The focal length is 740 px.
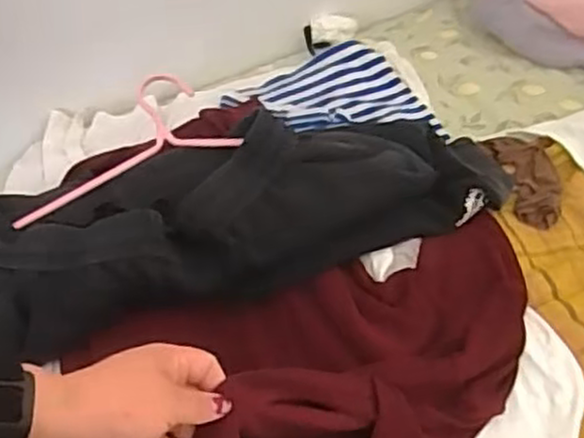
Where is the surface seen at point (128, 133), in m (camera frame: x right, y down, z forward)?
(-0.188, -0.098, 0.847)

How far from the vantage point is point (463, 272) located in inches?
27.35

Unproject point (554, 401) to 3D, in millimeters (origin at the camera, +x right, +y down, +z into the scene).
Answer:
(225, 157, 648)

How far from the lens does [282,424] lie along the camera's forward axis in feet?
1.71

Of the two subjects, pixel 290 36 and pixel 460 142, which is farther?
pixel 290 36

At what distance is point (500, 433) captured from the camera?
643 millimetres

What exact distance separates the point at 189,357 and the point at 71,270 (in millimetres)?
229

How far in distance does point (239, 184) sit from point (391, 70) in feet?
0.92

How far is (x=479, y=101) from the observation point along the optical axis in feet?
2.88

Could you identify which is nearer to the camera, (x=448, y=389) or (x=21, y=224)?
(x=448, y=389)

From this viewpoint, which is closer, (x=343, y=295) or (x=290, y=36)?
(x=343, y=295)

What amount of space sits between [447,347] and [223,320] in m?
0.20

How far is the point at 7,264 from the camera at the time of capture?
2.238 feet

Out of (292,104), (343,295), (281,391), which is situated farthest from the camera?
(292,104)

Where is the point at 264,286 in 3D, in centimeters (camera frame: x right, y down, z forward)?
(-2.6, 6.4, 70.1)

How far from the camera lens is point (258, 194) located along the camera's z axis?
71.7cm

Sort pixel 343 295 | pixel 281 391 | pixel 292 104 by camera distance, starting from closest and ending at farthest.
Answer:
pixel 281 391
pixel 343 295
pixel 292 104

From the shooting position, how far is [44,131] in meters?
0.89

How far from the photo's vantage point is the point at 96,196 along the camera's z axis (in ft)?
2.44

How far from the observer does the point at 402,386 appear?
61.8 centimetres

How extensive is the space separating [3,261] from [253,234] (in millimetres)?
236

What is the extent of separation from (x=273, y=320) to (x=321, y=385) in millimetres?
138

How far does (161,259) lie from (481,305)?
0.29 m
